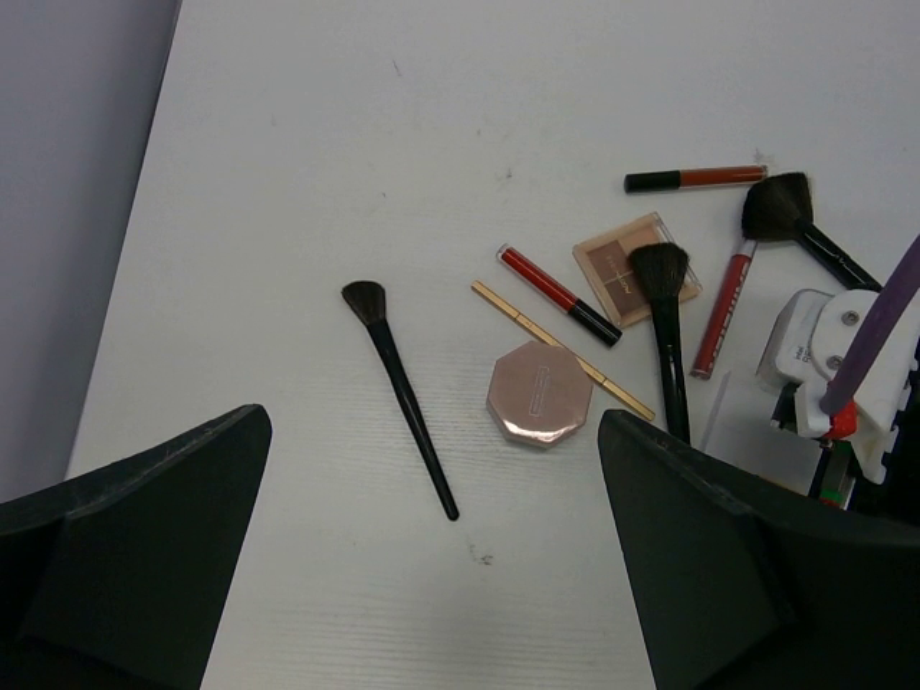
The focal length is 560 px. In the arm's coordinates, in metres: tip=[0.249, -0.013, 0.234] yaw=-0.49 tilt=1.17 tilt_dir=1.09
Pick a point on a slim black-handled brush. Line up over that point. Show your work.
Slim black-handled brush: pixel (365, 295)
Spot straight below the gripper: (454, 477)
Gap right in the picture: about -0.062 m
Gap up in the picture: about 0.122 m
Picture right, in the arm's axes = (cos(yaw), sin(yaw)) = (cos(-0.49), sin(-0.49)) = (0.882, -0.471)
Picture up, in the arm's axes = (-sin(yaw), cos(yaw)) = (0.471, 0.882)
Move = gap right * picture right + gap up * picture up = -0.062 * (0.882, -0.471) + 0.122 * (0.471, 0.882) = (0.003, 0.137) m
New position = tip + move = (0.249, -0.013) + (0.003, 0.137) = (0.252, 0.124) m
Distance to move = sqrt(0.003^2 + 0.137^2) = 0.137 m
Already lined up (within 0.02 m)? 0.137 >= 0.02, so no
